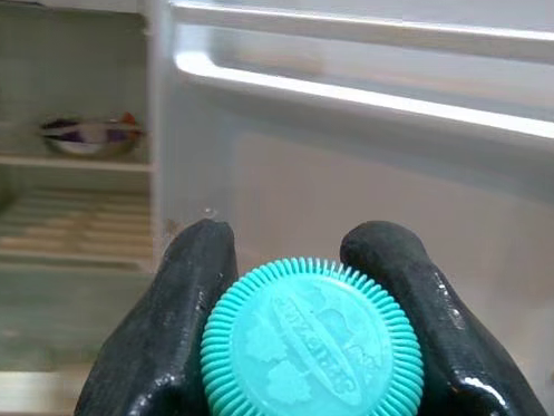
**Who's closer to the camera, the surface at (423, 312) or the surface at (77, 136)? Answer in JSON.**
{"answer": "surface at (423, 312)"}

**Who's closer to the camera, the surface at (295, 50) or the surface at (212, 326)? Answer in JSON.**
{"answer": "surface at (212, 326)"}

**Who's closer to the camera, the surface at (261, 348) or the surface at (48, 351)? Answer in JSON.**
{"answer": "surface at (261, 348)"}

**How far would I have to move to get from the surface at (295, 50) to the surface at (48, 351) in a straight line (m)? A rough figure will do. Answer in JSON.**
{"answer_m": 0.72}

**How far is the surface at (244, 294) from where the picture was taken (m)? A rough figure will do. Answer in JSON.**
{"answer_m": 0.07}

